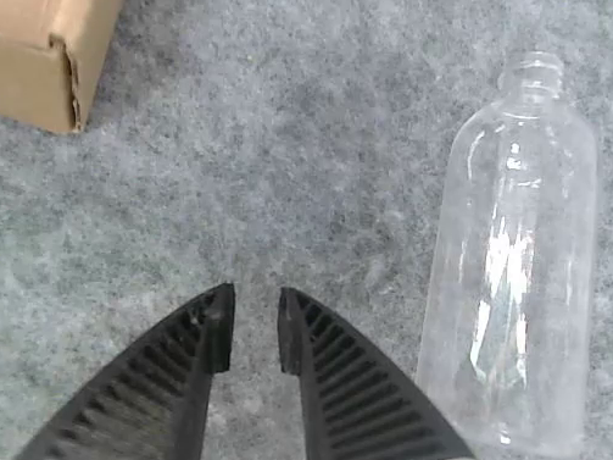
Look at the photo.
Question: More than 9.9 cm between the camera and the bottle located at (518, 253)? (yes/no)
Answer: yes

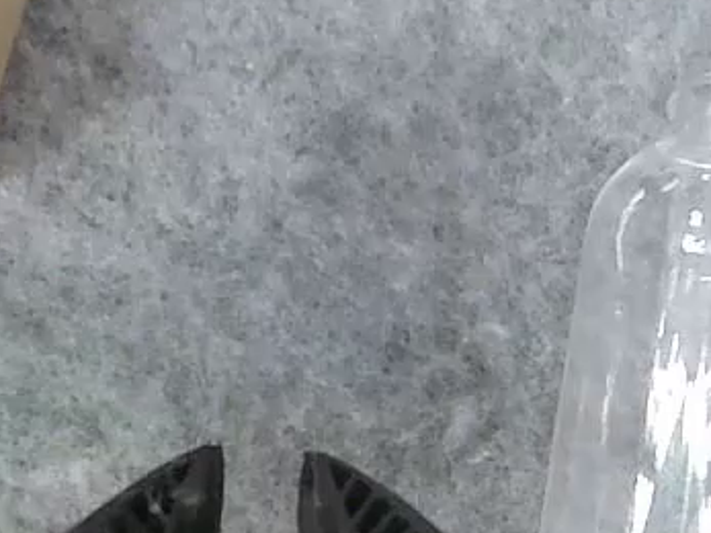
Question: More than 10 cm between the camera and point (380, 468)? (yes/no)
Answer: yes

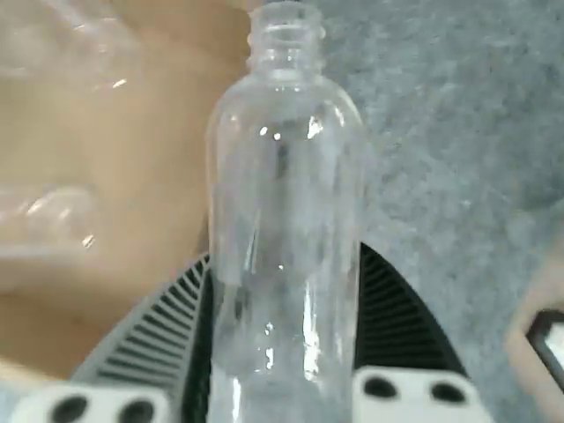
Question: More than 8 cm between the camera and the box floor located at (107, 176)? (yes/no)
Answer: yes

